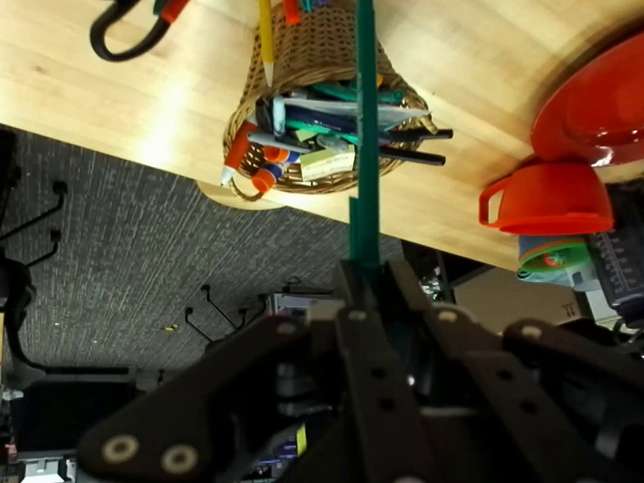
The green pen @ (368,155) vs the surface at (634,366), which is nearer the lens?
I'd say the surface at (634,366).
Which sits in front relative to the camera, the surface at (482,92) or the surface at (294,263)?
The surface at (482,92), by the look of it.
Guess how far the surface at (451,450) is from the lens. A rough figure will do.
I'd say 0.09 metres.
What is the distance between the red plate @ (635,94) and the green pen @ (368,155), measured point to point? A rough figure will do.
That's roughly 0.57 metres.
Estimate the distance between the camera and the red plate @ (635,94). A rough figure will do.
About 0.60 metres.
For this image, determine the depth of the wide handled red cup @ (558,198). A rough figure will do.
Somewhere near 0.65 metres.
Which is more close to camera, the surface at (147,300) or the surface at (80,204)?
Looks like the surface at (80,204).
